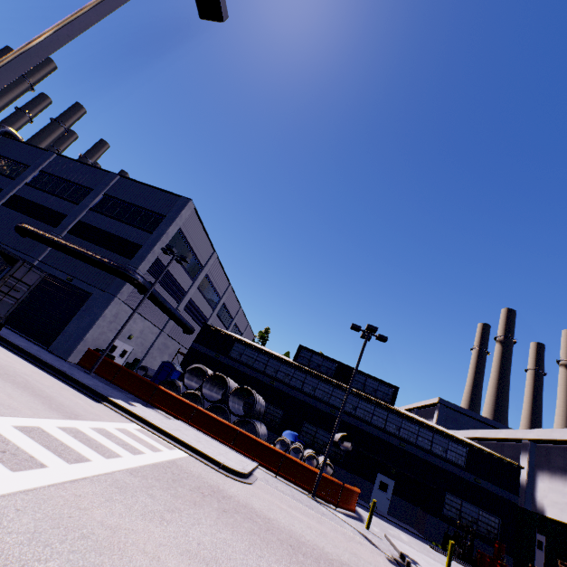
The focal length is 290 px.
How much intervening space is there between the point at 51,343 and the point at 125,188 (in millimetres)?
14231

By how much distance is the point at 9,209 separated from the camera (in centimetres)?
2576

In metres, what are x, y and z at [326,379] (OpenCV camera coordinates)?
(4.01, 8.89, 26.71)

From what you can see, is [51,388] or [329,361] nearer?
[51,388]

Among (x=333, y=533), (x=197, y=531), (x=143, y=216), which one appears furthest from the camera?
(x=143, y=216)

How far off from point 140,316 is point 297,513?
19.2m

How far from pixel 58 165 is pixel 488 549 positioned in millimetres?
48354

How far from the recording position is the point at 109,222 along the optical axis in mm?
24501

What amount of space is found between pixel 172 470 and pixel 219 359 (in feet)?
62.9

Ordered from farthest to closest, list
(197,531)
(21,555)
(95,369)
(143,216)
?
1. (143,216)
2. (95,369)
3. (197,531)
4. (21,555)

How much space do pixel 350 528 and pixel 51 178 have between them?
1409 inches

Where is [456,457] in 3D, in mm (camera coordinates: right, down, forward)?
(14188, 14287, 23685)

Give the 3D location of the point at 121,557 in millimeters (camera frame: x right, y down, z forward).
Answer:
(-2488, 4213, 4426)

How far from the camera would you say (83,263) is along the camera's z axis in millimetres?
22685

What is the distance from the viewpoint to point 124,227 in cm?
2415

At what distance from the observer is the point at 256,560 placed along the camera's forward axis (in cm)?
637

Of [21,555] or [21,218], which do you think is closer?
[21,555]

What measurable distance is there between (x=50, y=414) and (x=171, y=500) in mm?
4778

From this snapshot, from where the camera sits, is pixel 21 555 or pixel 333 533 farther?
pixel 333 533

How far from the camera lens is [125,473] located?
7.36 meters

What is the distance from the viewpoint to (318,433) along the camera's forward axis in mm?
24956

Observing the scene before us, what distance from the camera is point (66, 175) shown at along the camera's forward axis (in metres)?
27.4

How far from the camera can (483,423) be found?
141ft
